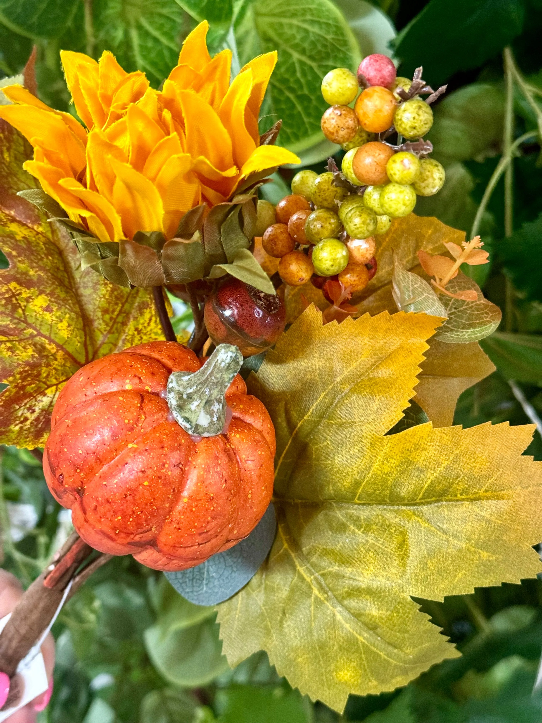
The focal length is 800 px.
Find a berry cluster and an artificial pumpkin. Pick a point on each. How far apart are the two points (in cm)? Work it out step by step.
Berry cluster: pixel (362, 184), depth ≈ 24.7 cm
Artificial pumpkin: pixel (156, 460), depth ≈ 23.3 cm
Gap across the image ≈ 10.4 cm
Depth gap = 24.7 − 23.3 = 1.4 cm
Distance = √(gap across the image² + depth gap²) = √(10.4² + 1.4²) = 10.5 cm
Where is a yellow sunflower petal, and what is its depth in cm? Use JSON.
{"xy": [238, 117], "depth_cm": 23.5}
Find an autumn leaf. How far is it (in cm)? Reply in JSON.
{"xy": [407, 248], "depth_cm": 29.4}
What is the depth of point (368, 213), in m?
0.246
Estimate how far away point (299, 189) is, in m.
0.275
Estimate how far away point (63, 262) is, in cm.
28.8
